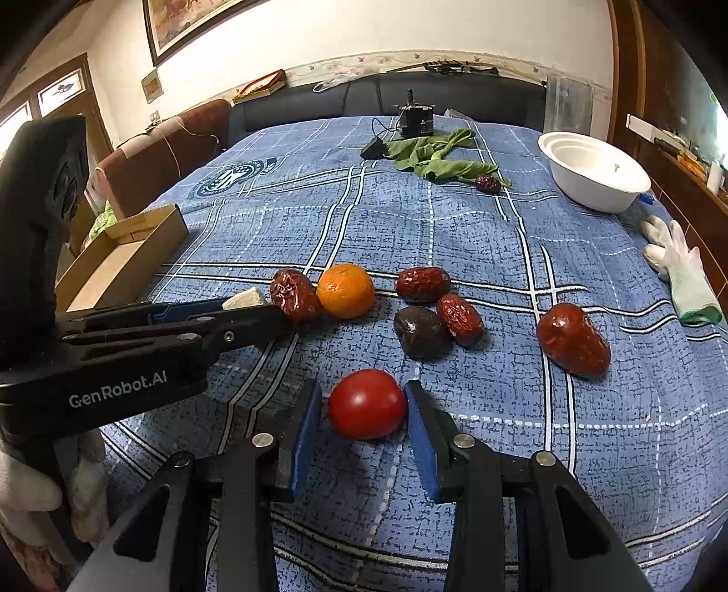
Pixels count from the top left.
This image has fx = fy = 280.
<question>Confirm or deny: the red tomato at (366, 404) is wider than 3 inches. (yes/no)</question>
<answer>no</answer>
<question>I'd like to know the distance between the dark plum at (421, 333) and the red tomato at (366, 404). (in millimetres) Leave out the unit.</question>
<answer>46</answer>
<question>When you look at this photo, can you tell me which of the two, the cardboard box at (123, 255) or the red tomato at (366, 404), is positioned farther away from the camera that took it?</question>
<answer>cardboard box</answer>
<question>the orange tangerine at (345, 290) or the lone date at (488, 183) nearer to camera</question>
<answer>orange tangerine</answer>
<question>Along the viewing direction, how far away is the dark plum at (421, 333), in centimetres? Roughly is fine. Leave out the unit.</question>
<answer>13</answer>
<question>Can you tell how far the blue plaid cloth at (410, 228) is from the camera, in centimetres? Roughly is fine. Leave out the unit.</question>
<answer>20</answer>
